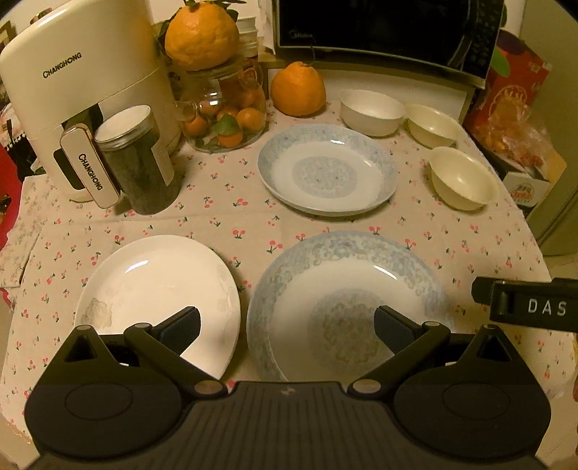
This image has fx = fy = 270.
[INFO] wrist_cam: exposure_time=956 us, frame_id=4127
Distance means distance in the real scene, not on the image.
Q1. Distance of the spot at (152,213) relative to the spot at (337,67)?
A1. roughly 0.392 meters

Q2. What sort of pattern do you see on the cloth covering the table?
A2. It is scattered all over with small reddish-brown specks.

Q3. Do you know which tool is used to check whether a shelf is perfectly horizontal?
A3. A spirit level

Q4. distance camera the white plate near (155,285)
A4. roughly 0.219 meters

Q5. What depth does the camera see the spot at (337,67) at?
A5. roughly 0.399 meters

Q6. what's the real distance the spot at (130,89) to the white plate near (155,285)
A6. roughly 0.215 meters

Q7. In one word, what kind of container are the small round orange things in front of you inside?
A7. Jar

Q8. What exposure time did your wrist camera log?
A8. 956 us

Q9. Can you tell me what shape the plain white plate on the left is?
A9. Round

